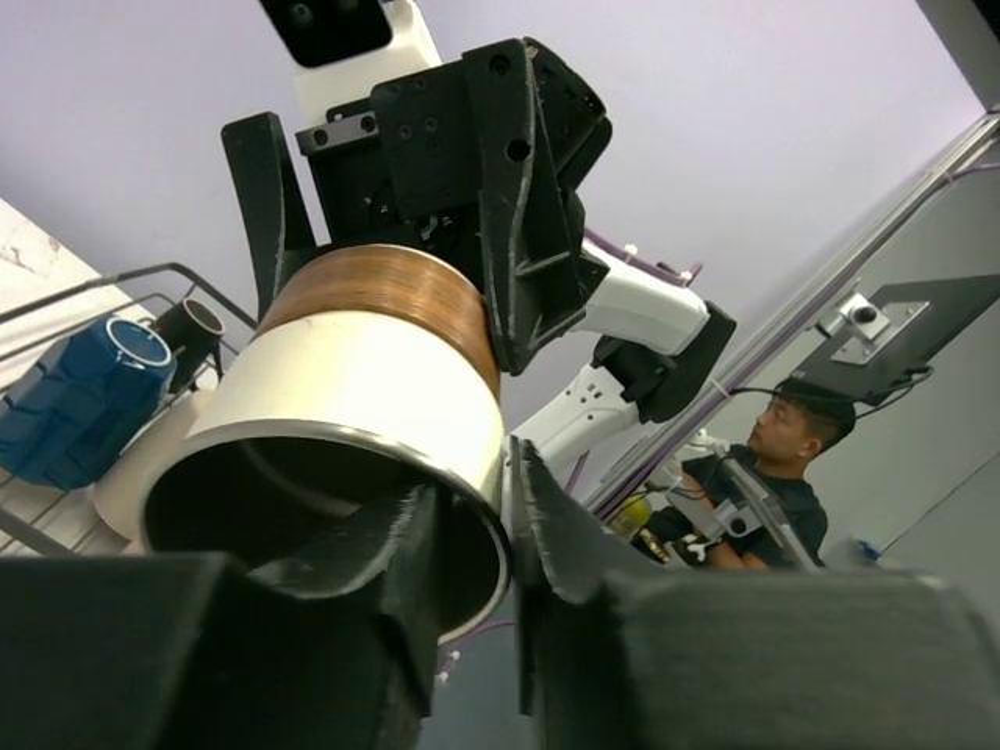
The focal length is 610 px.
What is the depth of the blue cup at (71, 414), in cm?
39.5
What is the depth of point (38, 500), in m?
0.433
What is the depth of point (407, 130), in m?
0.221
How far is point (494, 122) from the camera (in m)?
0.204
